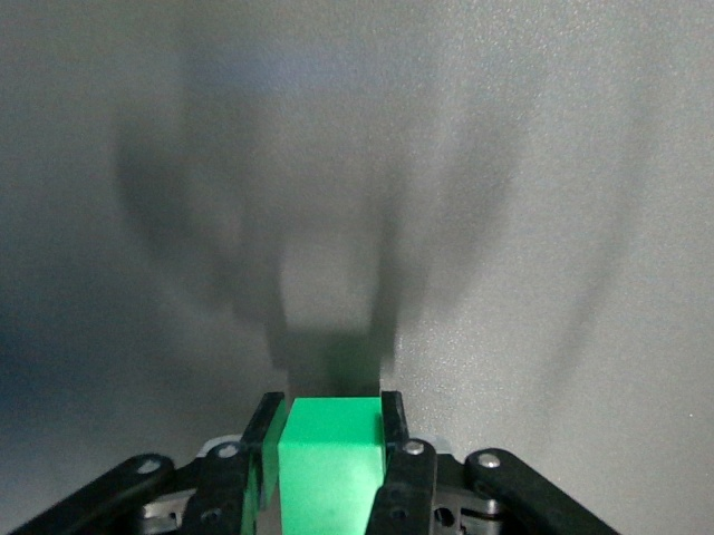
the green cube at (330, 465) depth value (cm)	13.6
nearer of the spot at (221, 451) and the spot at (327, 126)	spot at (221, 451)
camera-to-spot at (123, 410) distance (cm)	19.4
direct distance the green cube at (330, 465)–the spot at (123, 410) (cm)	11.4
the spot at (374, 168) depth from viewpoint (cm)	15.2
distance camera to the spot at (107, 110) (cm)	15.3
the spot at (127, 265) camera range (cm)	17.2
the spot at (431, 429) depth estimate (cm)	18.3
